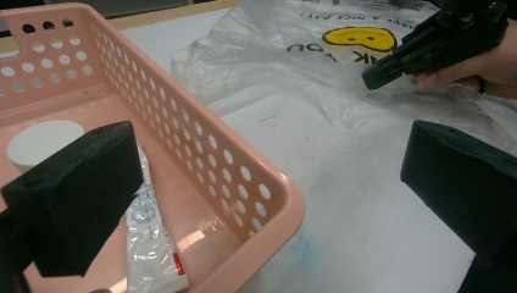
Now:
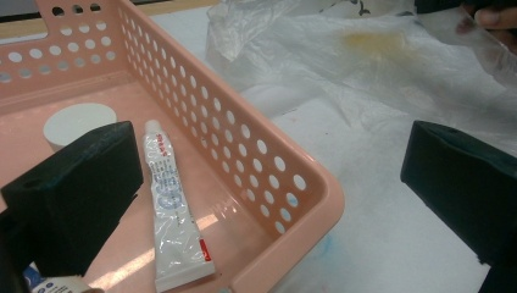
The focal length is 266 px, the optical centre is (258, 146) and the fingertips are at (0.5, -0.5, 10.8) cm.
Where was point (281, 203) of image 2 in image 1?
[251, 212]
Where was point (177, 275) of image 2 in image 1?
[149, 291]
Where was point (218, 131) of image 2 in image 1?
[190, 142]
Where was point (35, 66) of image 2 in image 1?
[8, 84]
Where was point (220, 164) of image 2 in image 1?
[195, 175]
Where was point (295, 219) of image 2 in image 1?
[262, 226]
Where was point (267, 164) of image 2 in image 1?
[235, 174]
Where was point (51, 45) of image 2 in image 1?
[24, 63]
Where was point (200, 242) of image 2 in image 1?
[174, 255]
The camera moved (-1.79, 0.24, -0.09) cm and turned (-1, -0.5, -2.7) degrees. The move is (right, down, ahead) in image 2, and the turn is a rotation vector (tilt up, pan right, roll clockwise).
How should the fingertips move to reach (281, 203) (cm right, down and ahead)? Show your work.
Same point in image 1: (251, 212)
Lens distortion: small
Without the rotation = (251, 212) rotated by (1, 0.5, 2.7) degrees = (250, 207)
Shift in x = 250 − 281 = -31 px
Pixels from centre = 250 − 258 = -8 px
Depth = (focal length × move right − pixels from centre × move ahead) / shift = (266 × (-1.79) − (-8) × (-0.09)) / (-31) = (-476.14 − 0.72) / (-31) = -476.86 / (-31) = 15.4 cm
Right of the camera = (x − centre x) × depth / focal length = (281 − 258) × 15.4 / 266 = 1.3 cm
Down from the camera = (y − centre y) × depth / focal length = (203 − 146) × 15.4 / 266 = 3.3 cm
Offset = (right, down, depth) − fingertips = (1.3, 3.3, 15.4) − (0.5, -0.5, 10.8) = (0.8, 3.8, 4.6) cm
Between the fingers? no
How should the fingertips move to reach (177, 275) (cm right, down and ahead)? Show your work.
Same point in image 1: (149, 291)
Lens distortion: small
Without the rotation = (149, 291) rotated by (1, 0.5, 2.7) degrees = (146, 279)
Shift in x = 146 − 177 = -31 px
Pixels from centre = 146 − 258 = -112 px
Depth = (focal length × move right − pixels from centre × move ahead) / shift = (266 × (-1.79) − (-112) × (-0.09)) / (-31) = (-476.14 − 10.08) / (-31) = -486.22 / (-31) = 15.7 cm
Right of the camera = (x − centre x) × depth / focal length = (177 − 258) × 15.7 / 266 = -4.8 cm
Down from the camera = (y − centre y) × depth / focal length = (275 − 146) × 15.7 / 266 = 7.6 cm
Offset = (right, down, depth) − fingertips = (-4.8, 7.6, 15.7) − (0.5, -0.5, 10.8) = (-5.3, 8.1, 4.9) cm
Between the fingers? no
